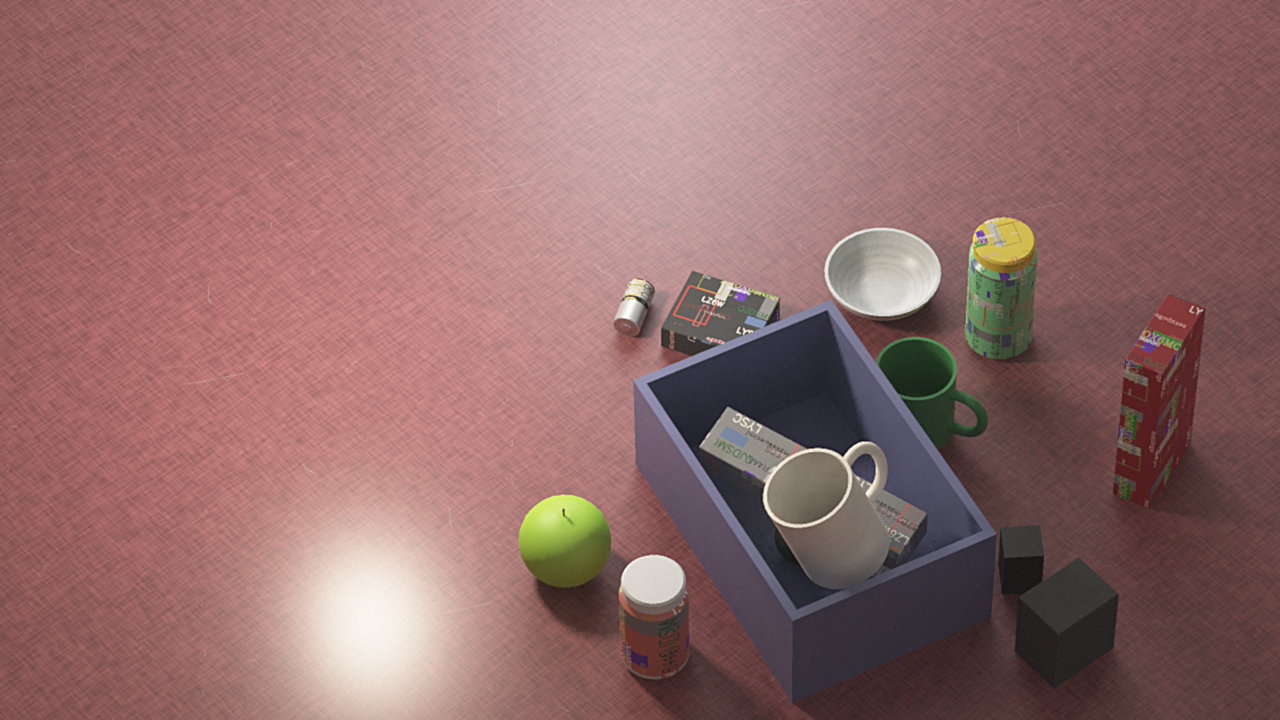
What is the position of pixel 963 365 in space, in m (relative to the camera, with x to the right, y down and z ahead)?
(0.298, 0.005, 4.518)

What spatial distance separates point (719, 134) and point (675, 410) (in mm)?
400

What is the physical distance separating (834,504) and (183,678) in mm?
591

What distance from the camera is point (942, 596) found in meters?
4.272

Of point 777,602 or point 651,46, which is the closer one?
point 777,602

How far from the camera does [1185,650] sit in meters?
4.307

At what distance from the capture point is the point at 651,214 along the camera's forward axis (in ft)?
15.229

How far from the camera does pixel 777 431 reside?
4468 mm

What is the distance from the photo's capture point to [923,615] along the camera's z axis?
427.9cm

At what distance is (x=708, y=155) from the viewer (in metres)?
4.688

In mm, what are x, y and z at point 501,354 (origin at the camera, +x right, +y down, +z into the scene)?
(-128, -5, 4536)

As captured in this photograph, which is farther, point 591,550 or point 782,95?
point 782,95

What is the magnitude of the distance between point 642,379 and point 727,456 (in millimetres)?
105

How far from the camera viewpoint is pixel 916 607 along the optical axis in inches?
167.90

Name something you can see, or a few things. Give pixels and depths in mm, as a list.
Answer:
- mug [830, 514]: 4172 mm
- battery [634, 307]: 4536 mm

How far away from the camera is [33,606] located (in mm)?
4360

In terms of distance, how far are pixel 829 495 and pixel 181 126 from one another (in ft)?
2.726
